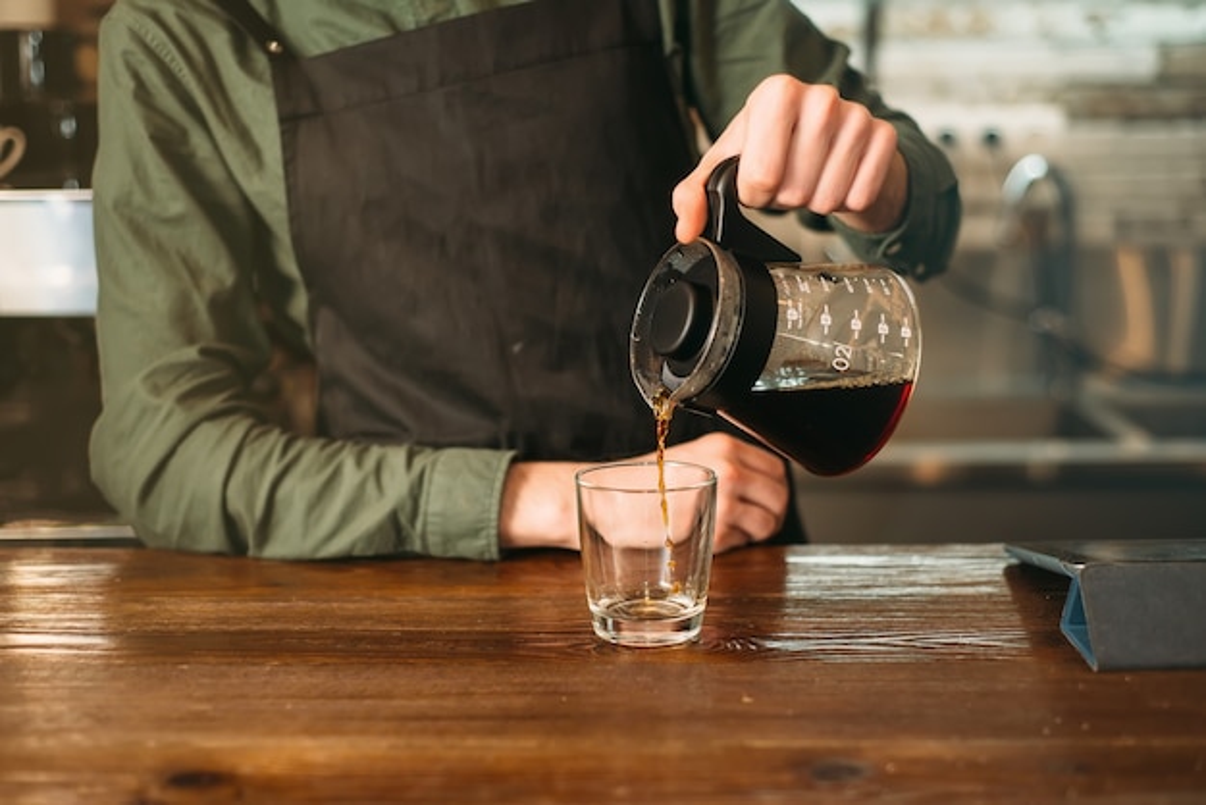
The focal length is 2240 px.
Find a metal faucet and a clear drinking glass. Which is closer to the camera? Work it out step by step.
Metal faucet: pixel (1047, 249), depth ≈ 263.0 cm
Clear drinking glass: pixel (646, 549), depth ≈ 111.9 cm
Compare the depths: 111.9 < 263.0
Closer: clear drinking glass
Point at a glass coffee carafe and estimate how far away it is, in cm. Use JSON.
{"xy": [777, 339], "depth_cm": 111.1}
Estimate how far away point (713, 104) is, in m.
1.531
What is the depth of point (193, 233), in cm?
145.2
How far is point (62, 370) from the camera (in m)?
1.651
